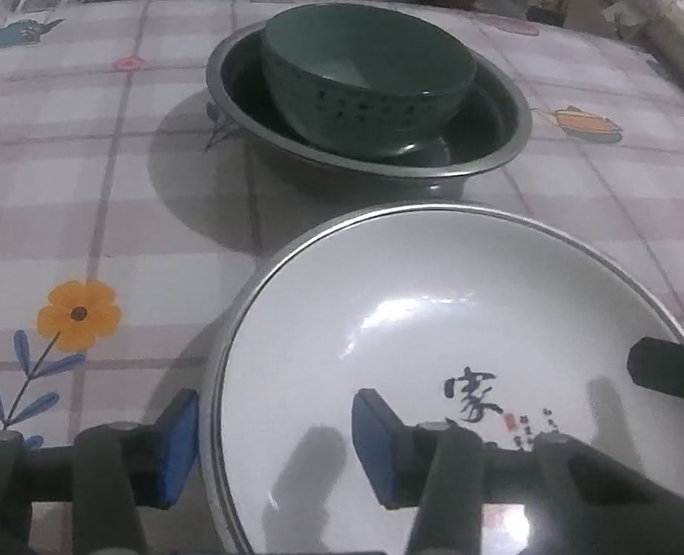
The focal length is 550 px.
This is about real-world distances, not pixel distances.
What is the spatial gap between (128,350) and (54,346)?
0.031 m

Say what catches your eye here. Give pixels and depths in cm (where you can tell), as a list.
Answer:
- dark green bowl [366, 78]
- white plate [460, 330]: 21.4 cm
- steel basin [495, 138]
- shallow metal plate [421, 210]: 21.7 cm

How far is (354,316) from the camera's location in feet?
0.671

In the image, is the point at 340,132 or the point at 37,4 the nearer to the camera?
the point at 340,132

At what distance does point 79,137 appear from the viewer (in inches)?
11.06

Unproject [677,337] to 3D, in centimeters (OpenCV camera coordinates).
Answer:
(13.9, 2.5, 19.6)

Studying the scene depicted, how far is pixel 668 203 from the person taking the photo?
12.88 inches

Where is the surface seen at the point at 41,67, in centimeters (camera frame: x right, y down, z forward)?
(-20.9, -15.0, 32.9)

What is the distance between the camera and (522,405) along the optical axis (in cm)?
19.9

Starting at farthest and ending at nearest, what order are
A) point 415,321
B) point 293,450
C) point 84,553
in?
point 415,321 → point 293,450 → point 84,553

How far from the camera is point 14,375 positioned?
18.2 centimetres

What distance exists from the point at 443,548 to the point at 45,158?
11.16 inches

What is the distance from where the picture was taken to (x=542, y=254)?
0.727 ft

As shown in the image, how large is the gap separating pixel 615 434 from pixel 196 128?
0.262 metres

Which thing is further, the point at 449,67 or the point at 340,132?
the point at 449,67

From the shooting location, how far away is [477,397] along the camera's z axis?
0.199 meters

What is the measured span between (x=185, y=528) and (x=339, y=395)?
0.068 meters

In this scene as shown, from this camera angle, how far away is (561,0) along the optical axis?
182.1cm
